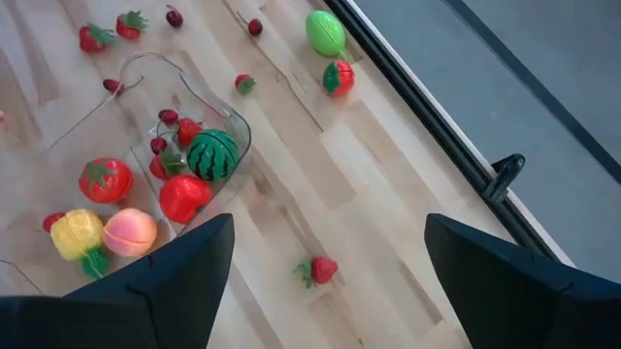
- Imagine sliding the pink peach at pixel column 130, row 229 to where the striped green melon at pixel column 212, row 153 is: how far left/right, up/down and forward/back does it go, by the camera's axes? Report lengths in meters.
- Right: 0.086 m / up: 0.084 m / forward: 0.014 m
- Can you say whether the red cherry at pixel column 158, row 142 must move left to come in line with the gripper, which is not moving?
- No
- To land on the pink peach at pixel column 130, row 229, should the red cherry at pixel column 158, row 142 move up or down on screen?
- Down
